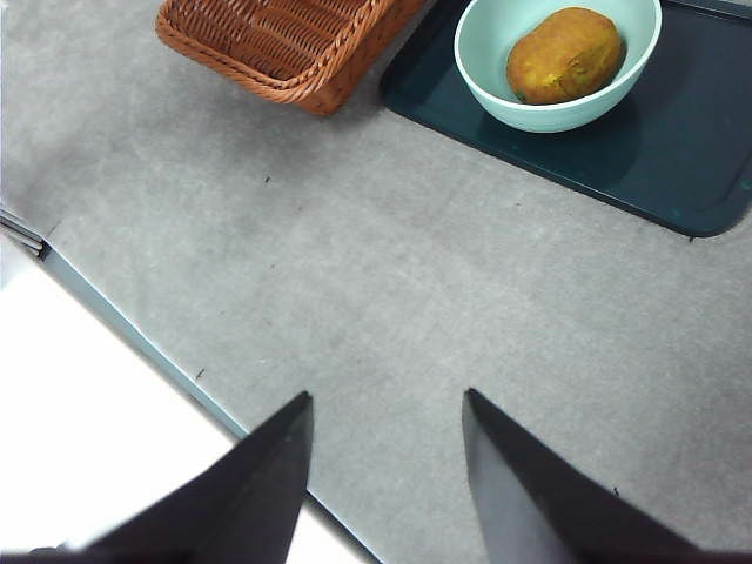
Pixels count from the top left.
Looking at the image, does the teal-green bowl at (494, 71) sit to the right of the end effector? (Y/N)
Y
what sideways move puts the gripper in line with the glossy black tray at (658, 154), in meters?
0.170 meters to the right
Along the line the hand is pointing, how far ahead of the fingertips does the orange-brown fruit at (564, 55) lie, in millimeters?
248 millimeters
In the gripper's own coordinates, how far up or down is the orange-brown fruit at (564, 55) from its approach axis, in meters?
0.082 meters up
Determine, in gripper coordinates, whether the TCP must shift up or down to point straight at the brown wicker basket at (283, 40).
up
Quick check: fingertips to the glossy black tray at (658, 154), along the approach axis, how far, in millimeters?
234 millimeters
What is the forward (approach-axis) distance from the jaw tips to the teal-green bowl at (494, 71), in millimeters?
292 millimeters
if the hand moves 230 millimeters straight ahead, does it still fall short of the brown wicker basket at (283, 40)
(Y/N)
Y
